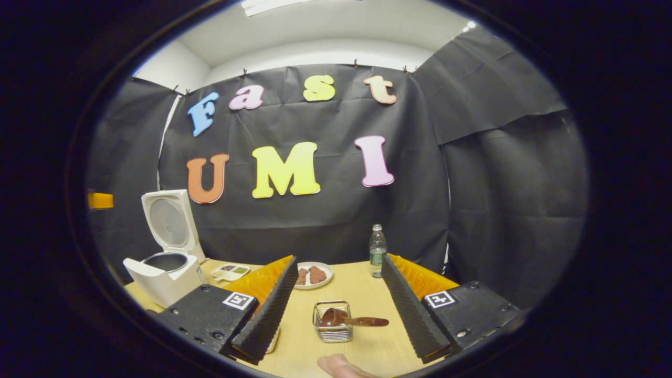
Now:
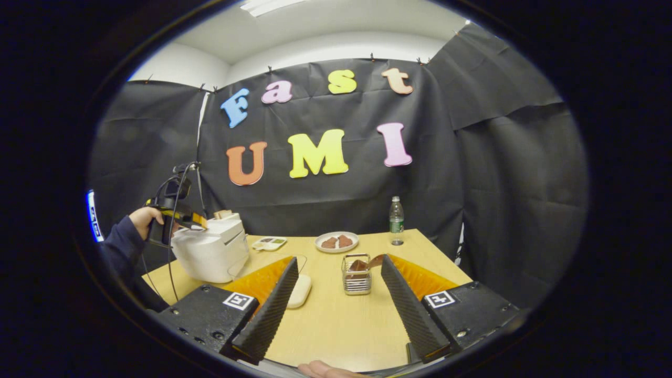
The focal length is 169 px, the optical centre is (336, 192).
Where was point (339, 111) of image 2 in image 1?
[313, 121]
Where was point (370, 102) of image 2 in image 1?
[349, 112]
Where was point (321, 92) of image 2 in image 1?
[295, 98]
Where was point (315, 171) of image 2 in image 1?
[281, 191]
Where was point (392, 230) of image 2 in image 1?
[373, 262]
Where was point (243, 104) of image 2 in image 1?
[210, 109]
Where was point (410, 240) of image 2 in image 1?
hidden
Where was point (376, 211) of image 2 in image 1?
[353, 237]
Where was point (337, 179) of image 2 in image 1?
[307, 201]
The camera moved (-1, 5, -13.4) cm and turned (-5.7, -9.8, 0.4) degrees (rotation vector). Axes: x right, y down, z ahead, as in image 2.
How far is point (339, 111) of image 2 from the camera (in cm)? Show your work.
Same point in image 1: (313, 121)
Lens distortion: too large to triangulate
Depth by eye ≈ 93.4 cm
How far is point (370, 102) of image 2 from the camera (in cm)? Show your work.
Same point in image 1: (349, 112)
Lens distortion: too large to triangulate
Depth by eye ≈ 90.7 cm
